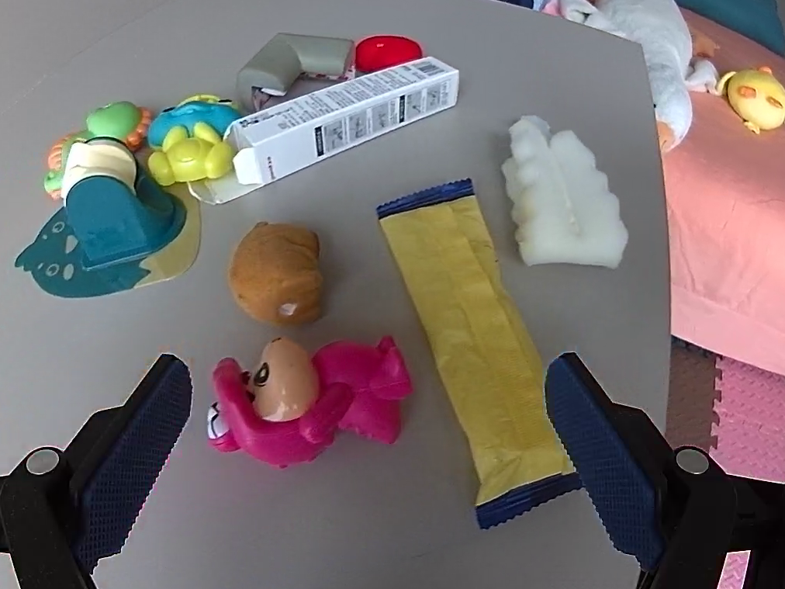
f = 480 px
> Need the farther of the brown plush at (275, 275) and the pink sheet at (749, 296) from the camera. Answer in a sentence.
Between the brown plush at (275, 275) and the pink sheet at (749, 296), the more distant from the lens is the pink sheet.
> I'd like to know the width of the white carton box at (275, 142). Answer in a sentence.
The width across the white carton box at (275, 142) works out to 0.037 m.
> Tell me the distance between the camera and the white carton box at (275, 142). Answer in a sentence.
Seen from the camera, the white carton box at (275, 142) lies at a depth of 0.233 m.
